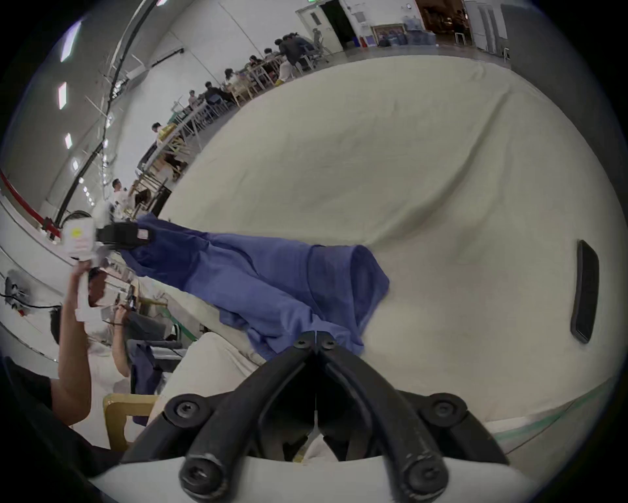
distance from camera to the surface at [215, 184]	55.5 cm
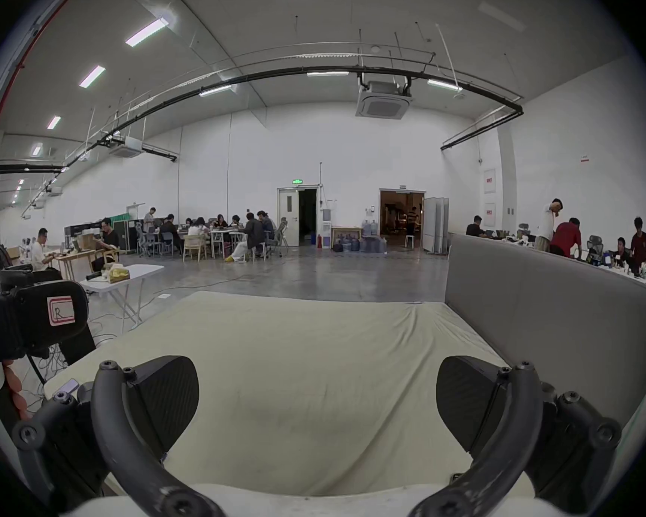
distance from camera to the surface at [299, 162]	680.9 cm
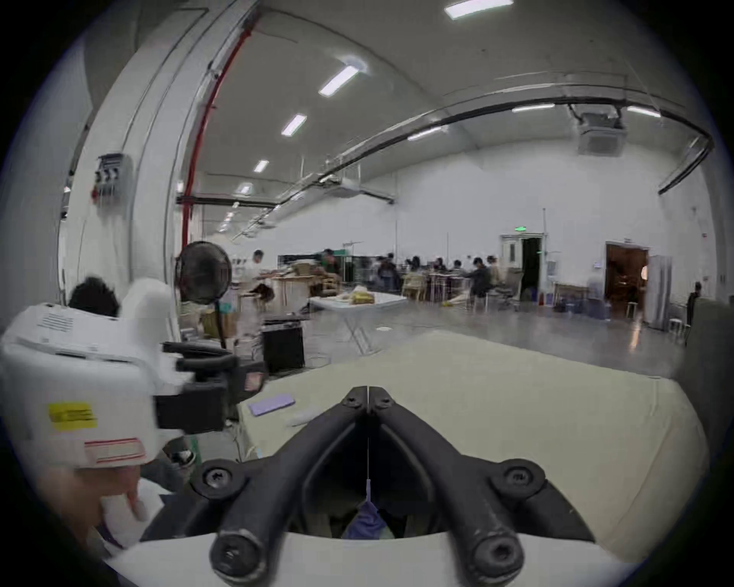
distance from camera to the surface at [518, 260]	563.5 cm
